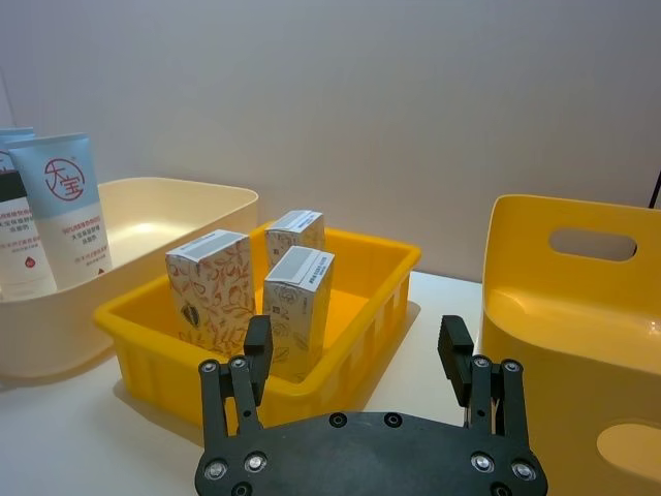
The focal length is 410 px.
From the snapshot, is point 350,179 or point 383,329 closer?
point 383,329

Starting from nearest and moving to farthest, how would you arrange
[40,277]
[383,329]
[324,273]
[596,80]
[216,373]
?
[216,373] → [324,273] → [383,329] → [596,80] → [40,277]

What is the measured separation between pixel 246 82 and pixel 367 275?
0.982 feet

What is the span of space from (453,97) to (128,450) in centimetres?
43.4

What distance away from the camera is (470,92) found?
429 mm

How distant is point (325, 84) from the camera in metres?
0.485

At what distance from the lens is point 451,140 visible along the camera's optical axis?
17.83 inches

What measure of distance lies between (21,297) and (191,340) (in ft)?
0.756

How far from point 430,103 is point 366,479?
421 millimetres

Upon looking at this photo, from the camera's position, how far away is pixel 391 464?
0.348ft

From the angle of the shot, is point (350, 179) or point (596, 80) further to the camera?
point (350, 179)

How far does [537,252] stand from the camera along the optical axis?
17.38 inches

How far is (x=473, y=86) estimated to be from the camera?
1.397 feet

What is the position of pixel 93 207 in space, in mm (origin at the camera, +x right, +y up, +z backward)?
(-228, 39, -385)

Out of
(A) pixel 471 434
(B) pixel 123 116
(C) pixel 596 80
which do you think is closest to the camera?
(A) pixel 471 434

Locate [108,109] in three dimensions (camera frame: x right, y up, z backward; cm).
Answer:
(-35.3, 21.9, -63.6)

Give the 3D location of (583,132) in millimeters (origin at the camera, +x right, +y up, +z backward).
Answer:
(252, 116, -404)

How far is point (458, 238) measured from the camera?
1.610ft

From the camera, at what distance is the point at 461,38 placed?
41.4 cm

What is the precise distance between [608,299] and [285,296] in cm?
36.5

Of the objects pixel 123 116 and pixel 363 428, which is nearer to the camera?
pixel 363 428

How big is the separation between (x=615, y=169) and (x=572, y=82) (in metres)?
0.098

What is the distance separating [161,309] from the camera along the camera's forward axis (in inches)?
13.11
